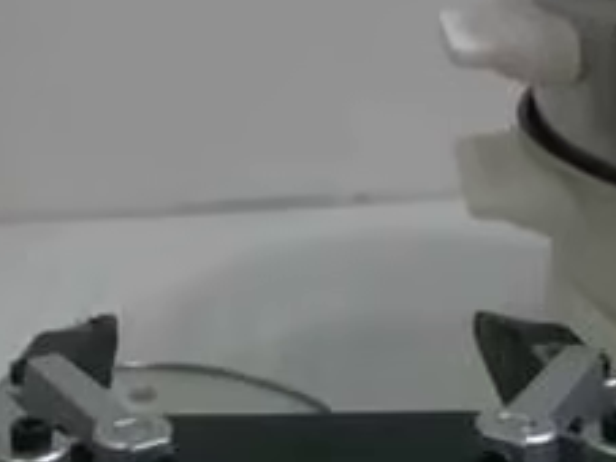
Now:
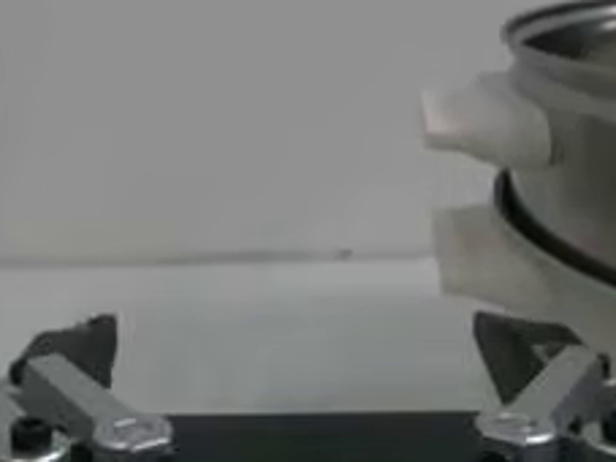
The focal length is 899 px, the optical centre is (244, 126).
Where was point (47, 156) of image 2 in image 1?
[56, 108]
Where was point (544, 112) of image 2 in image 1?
[571, 23]
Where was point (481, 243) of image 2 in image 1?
[507, 166]
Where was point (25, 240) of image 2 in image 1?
[37, 194]
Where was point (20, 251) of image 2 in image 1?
[32, 205]
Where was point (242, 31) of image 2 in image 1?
out of view
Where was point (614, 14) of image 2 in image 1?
out of view
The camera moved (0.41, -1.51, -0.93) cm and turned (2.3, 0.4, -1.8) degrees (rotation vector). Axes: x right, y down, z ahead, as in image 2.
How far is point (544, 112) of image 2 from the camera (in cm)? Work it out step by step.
Same point in image 1: (571, 23)
Lens distortion: small
Without the rotation = (571, 23) rotated by (-2.3, -0.4, 1.8) degrees = (565, 70)
Disparity in y = 70 - 112 = -42 px
Pixels from centre = 70 - 126 = -56 px
Depth = (focal length * move down - pixels from centre * move ahead) / disparity = (899 * (-1.51) - (-56) * (-0.93)) / (-42) = (-1357.49 - 52.08) / (-42) = -1409.57 / (-42) = 33.6 cm
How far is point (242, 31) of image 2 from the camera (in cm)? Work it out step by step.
Same point in image 1: out of view, so can't triangulate
Estimated depth ~ 69.0 cm
